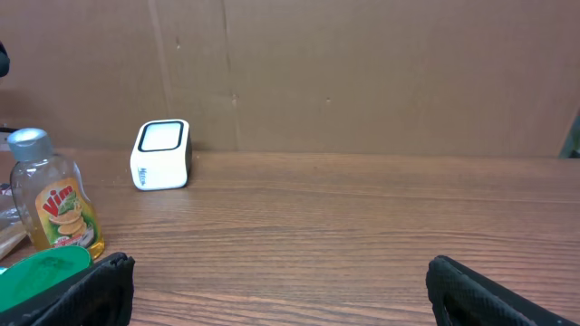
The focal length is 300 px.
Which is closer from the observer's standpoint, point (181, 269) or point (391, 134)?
point (181, 269)

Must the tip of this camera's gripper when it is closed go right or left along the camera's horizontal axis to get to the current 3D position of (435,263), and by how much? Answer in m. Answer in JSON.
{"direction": "right", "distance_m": 0.046}

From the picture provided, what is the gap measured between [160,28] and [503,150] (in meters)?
0.726

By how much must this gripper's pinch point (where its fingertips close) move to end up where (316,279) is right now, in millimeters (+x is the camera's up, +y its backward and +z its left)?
(-94, -227, -32)

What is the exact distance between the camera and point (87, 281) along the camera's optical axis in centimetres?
7.3

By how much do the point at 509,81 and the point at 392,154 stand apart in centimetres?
24.5

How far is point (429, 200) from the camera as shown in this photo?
457mm

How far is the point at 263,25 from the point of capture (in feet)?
1.784

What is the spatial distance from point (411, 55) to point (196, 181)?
45.7 centimetres

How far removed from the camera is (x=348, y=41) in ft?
1.770

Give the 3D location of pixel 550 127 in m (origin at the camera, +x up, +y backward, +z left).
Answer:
(0.067, -0.566, -0.512)

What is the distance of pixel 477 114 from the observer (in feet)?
1.872

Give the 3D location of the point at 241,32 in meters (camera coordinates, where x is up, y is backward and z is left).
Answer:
(0.245, -0.552, 0.086)

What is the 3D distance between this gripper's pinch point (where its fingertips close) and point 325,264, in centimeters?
26.4

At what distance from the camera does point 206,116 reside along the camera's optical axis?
24.86 inches

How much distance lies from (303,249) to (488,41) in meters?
0.491

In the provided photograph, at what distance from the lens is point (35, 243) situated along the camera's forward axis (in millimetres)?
317

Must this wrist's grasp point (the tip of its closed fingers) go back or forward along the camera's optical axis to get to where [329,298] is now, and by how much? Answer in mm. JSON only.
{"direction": "forward", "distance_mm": 205}

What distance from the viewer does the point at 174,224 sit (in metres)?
0.417

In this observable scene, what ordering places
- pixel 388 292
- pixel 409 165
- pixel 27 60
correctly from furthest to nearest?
pixel 27 60 → pixel 409 165 → pixel 388 292

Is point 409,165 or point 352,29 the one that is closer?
point 352,29

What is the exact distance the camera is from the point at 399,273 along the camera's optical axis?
1.075ft

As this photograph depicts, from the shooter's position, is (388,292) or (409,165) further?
(409,165)

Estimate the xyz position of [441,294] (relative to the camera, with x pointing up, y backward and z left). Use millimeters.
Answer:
(-40, -86, -46)

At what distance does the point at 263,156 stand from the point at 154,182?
222 millimetres

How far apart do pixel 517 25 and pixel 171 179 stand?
0.648 m

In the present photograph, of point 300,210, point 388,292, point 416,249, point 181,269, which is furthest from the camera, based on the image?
point 300,210
